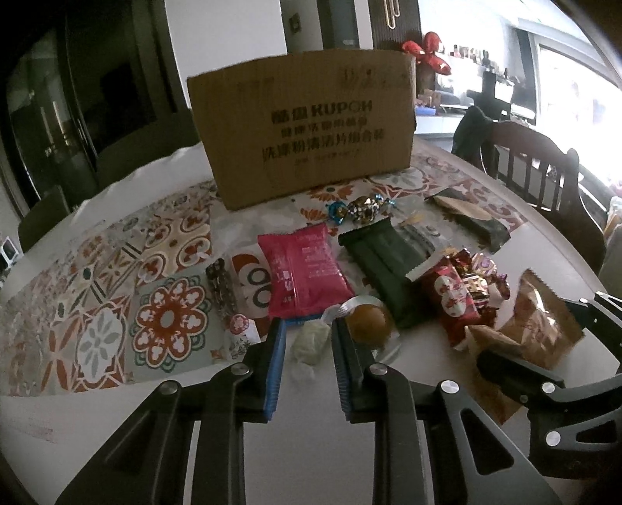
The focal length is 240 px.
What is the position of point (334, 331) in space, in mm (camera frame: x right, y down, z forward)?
(13, 32, 110)

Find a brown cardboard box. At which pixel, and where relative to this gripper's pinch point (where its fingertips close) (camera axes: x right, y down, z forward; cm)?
(303,132), offset (-0.4, -16.0, 7.4)

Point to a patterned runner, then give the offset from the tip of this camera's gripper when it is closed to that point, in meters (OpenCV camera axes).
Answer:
[116, 311], offset (-0.183, 0.011, 0.041)

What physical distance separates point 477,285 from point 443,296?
32 millimetres

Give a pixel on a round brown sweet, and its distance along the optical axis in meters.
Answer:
(367, 324), 0.130 meters

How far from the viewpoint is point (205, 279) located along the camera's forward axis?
0.186 m

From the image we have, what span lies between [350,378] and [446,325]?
0.081 m

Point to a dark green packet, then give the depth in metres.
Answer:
(384, 264), 0.160 metres

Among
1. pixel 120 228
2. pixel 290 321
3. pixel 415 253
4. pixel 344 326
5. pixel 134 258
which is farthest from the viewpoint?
pixel 120 228

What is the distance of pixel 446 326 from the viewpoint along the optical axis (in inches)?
4.79

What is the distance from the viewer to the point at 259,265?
7.45 inches

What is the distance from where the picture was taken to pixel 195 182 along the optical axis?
333mm

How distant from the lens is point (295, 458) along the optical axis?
9.3 cm

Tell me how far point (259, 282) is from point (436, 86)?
302.7 centimetres

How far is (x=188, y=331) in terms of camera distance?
0.152 m

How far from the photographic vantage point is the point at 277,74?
0.511 feet

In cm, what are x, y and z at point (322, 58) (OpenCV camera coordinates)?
(1.3, -18.1, 15.2)

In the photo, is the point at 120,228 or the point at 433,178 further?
the point at 120,228

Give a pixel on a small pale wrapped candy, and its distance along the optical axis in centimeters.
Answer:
[309,344], 13.2 centimeters

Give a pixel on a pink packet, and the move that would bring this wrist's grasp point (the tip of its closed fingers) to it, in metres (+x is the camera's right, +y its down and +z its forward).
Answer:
(303, 272), offset (-0.003, -0.029, 0.023)

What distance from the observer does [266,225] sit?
224 millimetres

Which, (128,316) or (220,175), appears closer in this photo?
(128,316)

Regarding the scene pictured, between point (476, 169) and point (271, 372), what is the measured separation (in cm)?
36.5
